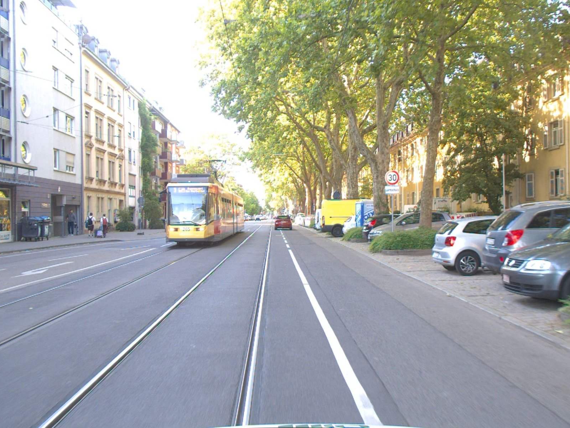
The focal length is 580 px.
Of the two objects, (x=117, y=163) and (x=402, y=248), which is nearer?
(x=402, y=248)

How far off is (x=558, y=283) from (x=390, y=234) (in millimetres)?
13468

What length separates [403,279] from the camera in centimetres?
1455

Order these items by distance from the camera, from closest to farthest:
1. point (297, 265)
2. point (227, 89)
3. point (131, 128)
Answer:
point (297, 265), point (227, 89), point (131, 128)

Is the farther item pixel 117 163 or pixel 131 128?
pixel 131 128

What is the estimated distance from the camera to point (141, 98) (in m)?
66.8

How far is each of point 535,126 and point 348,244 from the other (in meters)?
17.5

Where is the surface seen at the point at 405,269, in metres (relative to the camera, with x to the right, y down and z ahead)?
(3.58, 1.55, 16.96)

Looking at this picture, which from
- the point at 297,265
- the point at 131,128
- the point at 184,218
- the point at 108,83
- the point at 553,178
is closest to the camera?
the point at 297,265

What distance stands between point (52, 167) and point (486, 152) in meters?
29.9

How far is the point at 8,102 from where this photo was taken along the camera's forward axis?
111 ft

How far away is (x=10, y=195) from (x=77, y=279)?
22.9m

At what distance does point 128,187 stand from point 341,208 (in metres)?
29.7

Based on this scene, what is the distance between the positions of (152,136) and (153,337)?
63.4 metres

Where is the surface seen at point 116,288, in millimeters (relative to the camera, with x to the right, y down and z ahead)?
(-3600, 1520, 12383)

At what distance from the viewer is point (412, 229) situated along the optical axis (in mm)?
26426

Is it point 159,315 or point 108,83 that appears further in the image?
point 108,83

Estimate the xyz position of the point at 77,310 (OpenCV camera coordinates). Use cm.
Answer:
(-343, 151, 959)

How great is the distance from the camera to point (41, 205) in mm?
38152

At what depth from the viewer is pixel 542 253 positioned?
955 centimetres

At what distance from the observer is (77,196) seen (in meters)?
45.3

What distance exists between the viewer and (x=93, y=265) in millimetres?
19019

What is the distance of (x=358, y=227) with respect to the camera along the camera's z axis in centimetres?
3287
